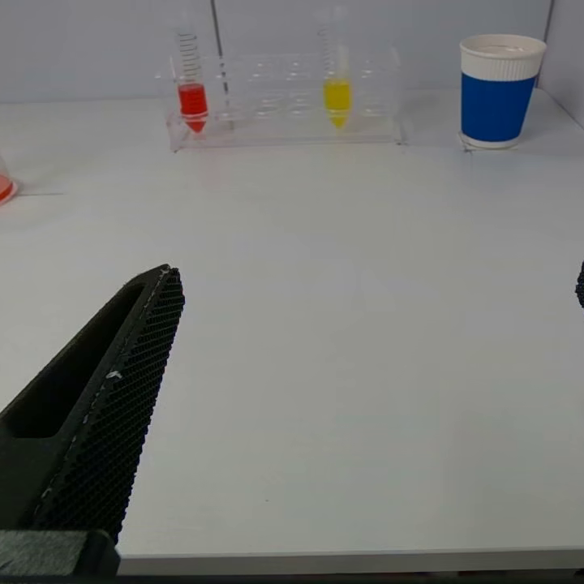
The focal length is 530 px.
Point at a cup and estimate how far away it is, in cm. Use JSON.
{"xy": [500, 55], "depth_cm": 45.9}
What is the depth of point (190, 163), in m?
0.52
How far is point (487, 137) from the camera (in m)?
0.51
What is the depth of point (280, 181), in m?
0.48
